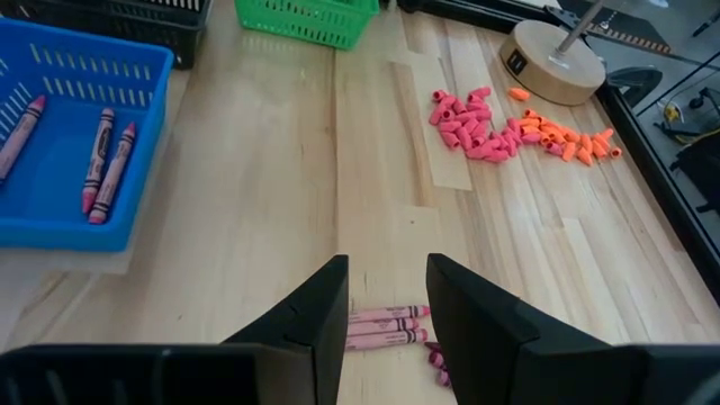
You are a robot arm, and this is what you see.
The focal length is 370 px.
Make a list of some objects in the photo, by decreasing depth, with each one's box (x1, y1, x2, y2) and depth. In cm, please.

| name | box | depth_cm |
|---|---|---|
| round wooden base | [500, 20, 605, 106] | 46.4 |
| pink crayon | [438, 122, 462, 132] | 38.2 |
| pink crayon | [456, 127, 471, 151] | 37.8 |
| pink crayon | [440, 132, 461, 148] | 37.3 |
| blue plastic basket | [0, 18, 173, 252] | 26.9 |
| pink crayon | [349, 305, 430, 323] | 26.4 |
| pink crayon | [348, 318, 420, 336] | 25.4 |
| pink crayon | [82, 108, 115, 214] | 24.6 |
| pink crayon | [345, 328, 428, 351] | 24.4 |
| pink crayon | [89, 123, 135, 224] | 23.9 |

